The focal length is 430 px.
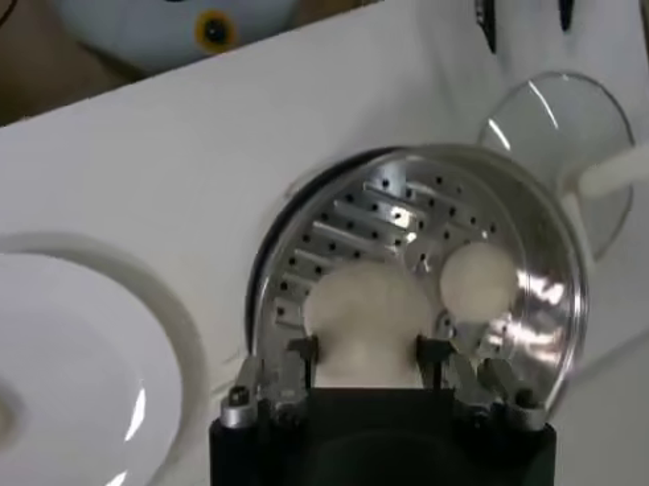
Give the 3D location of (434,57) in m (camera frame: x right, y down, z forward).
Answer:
(0.138, -0.232, 0.533)

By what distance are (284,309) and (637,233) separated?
0.606 meters

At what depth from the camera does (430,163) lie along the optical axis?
1.281 feet

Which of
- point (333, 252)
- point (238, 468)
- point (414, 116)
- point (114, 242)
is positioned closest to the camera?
point (238, 468)

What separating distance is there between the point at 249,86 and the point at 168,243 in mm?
196

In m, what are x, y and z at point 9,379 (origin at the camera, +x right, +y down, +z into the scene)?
(-0.328, 0.143, 0.466)

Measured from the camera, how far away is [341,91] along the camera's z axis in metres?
0.512

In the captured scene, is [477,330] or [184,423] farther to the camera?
[184,423]

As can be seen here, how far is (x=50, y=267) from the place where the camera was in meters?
0.442

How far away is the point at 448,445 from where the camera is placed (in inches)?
5.20

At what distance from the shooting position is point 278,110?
497mm

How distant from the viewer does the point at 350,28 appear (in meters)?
0.505

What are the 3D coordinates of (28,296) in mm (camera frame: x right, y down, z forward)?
(-300, 54, 452)

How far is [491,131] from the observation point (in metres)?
0.565

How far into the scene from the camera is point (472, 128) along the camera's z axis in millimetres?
559

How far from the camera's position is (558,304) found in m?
0.391

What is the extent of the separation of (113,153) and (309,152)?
210mm

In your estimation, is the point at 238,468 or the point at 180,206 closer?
the point at 238,468

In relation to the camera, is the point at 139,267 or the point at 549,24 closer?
the point at 139,267

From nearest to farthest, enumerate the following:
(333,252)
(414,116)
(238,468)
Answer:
1. (238,468)
2. (333,252)
3. (414,116)

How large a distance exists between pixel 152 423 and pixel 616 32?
0.797 m

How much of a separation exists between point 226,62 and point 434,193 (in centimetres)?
27.0

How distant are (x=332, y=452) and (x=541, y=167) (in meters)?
0.576
